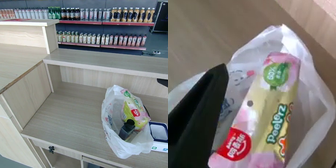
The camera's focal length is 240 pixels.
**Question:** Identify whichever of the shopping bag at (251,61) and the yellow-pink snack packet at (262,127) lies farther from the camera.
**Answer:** The shopping bag

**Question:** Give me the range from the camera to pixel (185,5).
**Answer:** 57.0 cm

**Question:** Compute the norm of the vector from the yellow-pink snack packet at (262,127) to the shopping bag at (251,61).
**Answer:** 15.1 cm

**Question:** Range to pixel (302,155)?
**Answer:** 35.6 cm

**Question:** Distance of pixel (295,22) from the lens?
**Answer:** 56.4 cm

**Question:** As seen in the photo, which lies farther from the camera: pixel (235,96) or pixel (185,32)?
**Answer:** Pixel (185,32)

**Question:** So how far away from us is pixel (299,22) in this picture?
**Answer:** 55.6 cm

